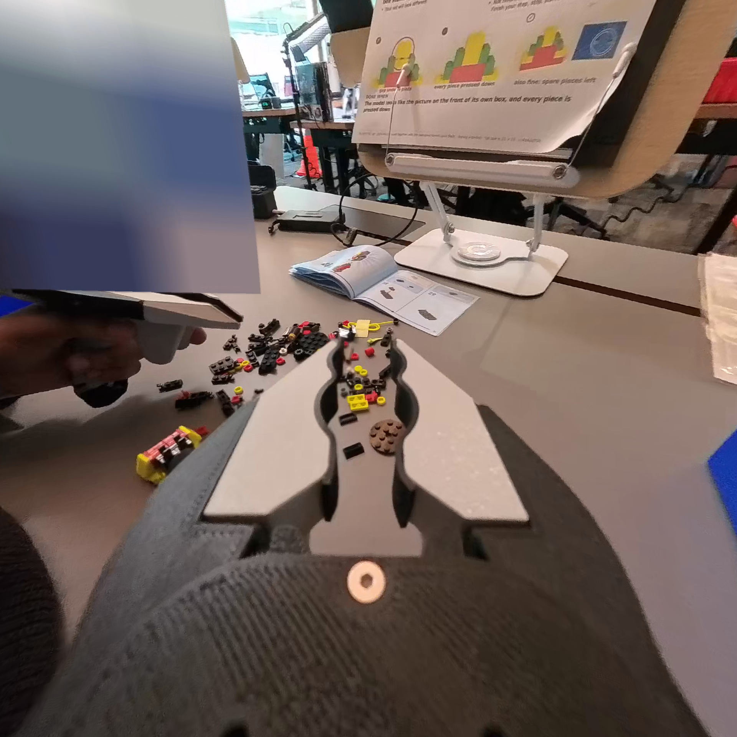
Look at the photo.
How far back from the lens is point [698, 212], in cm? 233.1cm.
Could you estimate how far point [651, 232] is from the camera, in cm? 213.8cm.
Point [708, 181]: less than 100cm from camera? No.
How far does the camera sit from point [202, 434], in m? 0.267m.
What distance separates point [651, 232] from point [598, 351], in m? 2.677m.
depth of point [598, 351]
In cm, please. 31.2cm.
